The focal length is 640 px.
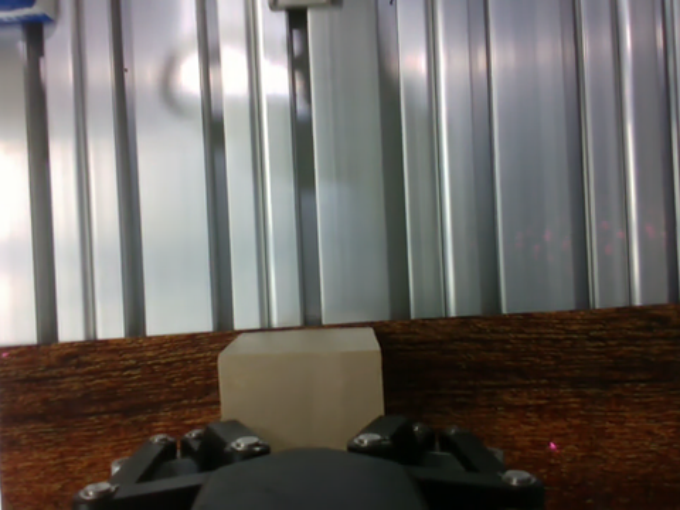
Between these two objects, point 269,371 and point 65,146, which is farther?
point 65,146

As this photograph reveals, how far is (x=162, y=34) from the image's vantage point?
0.941 feet

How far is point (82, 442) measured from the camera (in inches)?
11.21

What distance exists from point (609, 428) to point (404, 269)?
0.365 feet

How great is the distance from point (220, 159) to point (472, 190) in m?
0.114

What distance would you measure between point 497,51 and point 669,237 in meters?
0.110

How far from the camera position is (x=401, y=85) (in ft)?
0.939

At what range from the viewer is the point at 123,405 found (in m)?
0.285

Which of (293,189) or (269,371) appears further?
(293,189)

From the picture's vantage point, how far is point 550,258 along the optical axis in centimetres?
28.6

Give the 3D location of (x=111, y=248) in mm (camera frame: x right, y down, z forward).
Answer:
(-104, -3, 288)

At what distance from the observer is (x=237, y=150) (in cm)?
28.8

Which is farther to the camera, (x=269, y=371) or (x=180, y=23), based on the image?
(x=180, y=23)

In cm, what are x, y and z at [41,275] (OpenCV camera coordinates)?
(-13.6, 0.9, 28.8)

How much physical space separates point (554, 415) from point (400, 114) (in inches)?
5.85

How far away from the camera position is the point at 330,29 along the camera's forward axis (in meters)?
0.286

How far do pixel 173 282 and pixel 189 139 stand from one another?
6.5 centimetres

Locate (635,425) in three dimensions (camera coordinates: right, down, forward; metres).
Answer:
(0.127, 0.074, 0.282)

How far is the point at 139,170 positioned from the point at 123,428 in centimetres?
11.6

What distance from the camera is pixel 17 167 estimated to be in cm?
28.9

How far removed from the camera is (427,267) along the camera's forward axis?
0.287 metres
